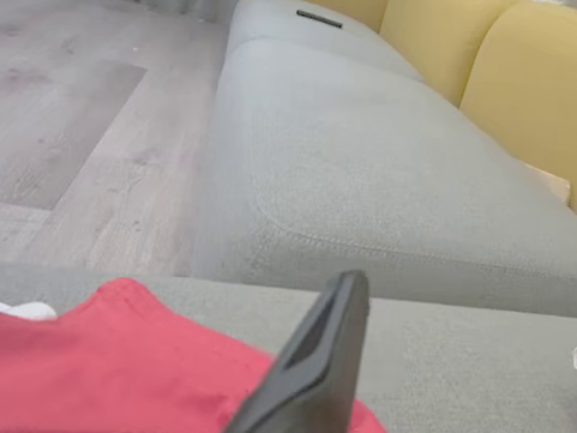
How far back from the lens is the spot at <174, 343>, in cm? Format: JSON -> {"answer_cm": 35.4}
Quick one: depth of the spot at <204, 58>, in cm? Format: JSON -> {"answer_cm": 276.3}
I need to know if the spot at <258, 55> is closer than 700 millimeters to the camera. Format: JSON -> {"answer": false}
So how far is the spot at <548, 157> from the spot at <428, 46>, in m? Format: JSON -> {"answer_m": 0.974}
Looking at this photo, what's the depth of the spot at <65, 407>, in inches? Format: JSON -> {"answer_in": 10.3}
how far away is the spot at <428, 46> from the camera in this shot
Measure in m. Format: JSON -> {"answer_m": 1.975}
